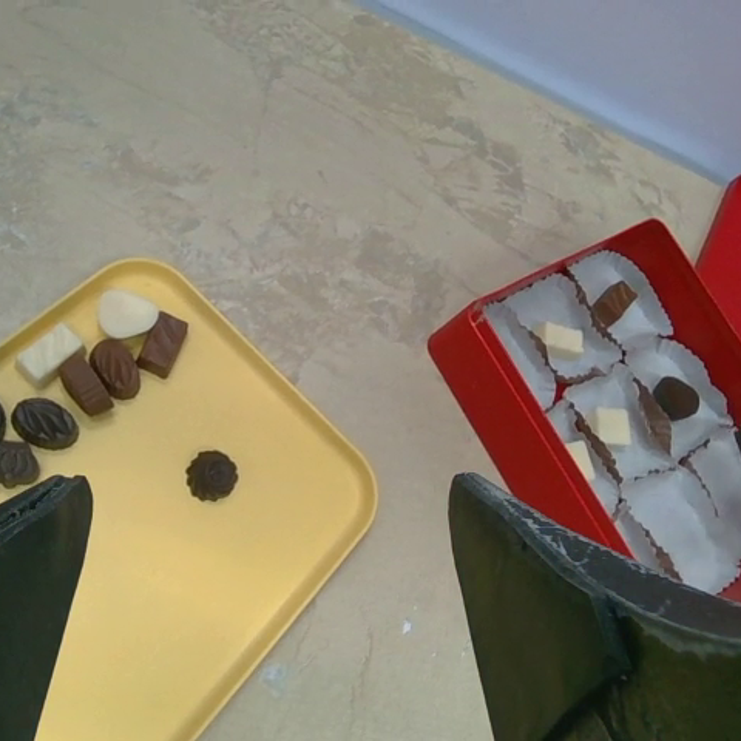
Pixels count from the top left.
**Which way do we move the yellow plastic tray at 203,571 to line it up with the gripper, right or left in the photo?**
Right

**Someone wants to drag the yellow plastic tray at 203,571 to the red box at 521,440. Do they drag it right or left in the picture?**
Right

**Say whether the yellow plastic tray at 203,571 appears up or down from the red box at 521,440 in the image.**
Down

